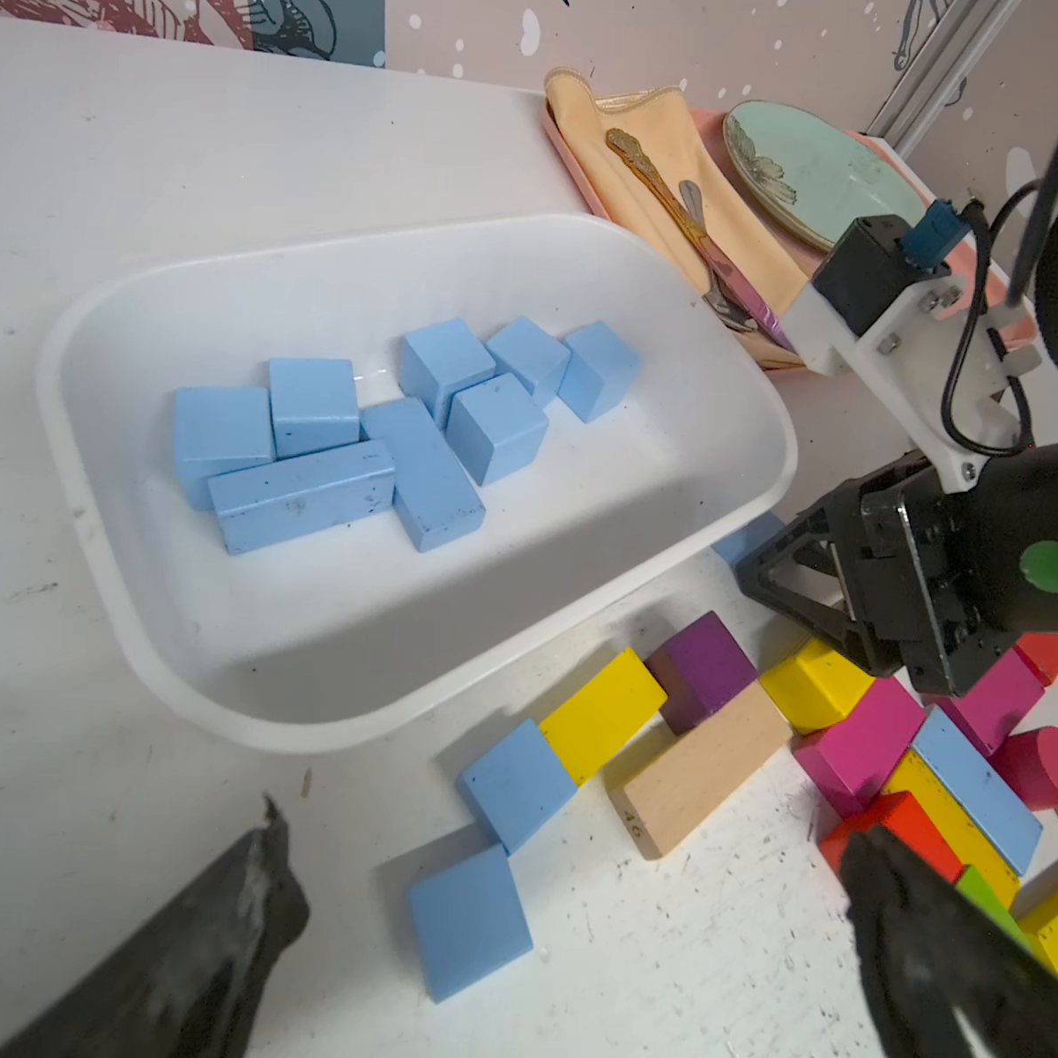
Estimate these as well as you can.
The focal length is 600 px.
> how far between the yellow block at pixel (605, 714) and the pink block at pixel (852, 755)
roughly 4.1 inches
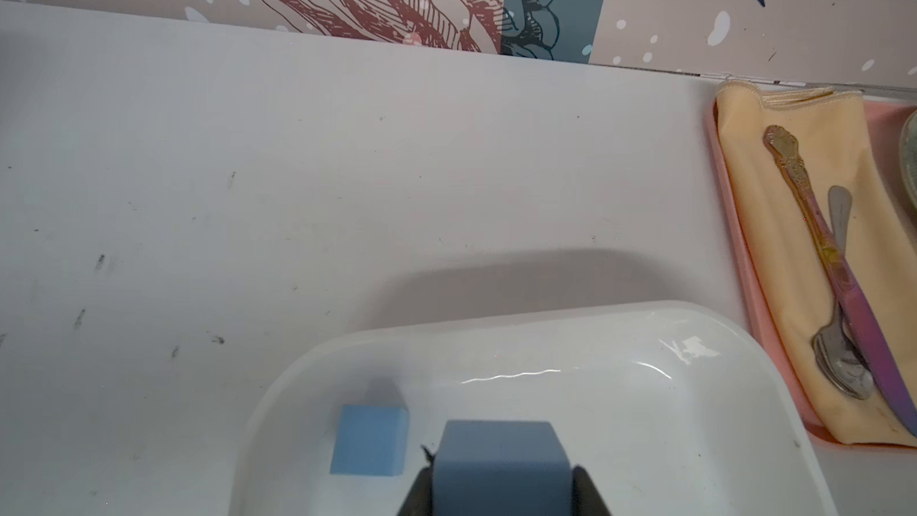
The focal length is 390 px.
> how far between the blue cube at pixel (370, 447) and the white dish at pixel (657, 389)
roughly 6.7 inches
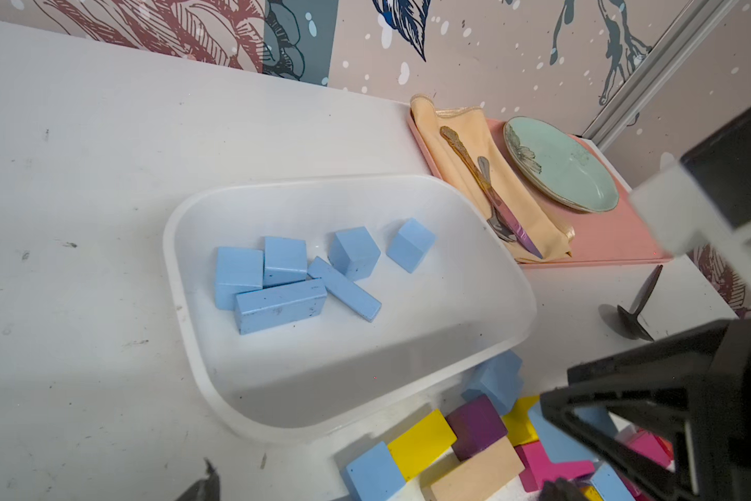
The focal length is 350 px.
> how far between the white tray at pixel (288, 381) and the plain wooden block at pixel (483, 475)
roughly 5.7 inches
